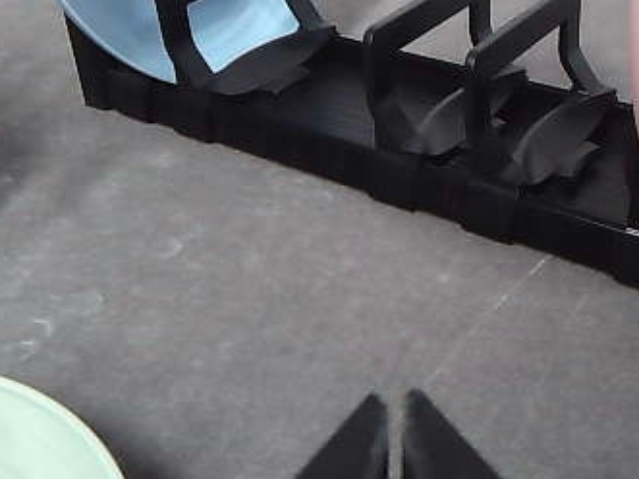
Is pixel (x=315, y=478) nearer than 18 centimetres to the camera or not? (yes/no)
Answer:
Yes.
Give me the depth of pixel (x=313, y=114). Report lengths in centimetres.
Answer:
45.6 centimetres.
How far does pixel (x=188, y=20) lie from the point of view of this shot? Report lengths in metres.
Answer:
0.472 metres.
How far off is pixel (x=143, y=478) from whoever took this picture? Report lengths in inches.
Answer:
10.8 inches.
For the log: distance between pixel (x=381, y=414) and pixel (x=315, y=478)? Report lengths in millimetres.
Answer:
19 millimetres.
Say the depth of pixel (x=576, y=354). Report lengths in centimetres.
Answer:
30.4 centimetres.
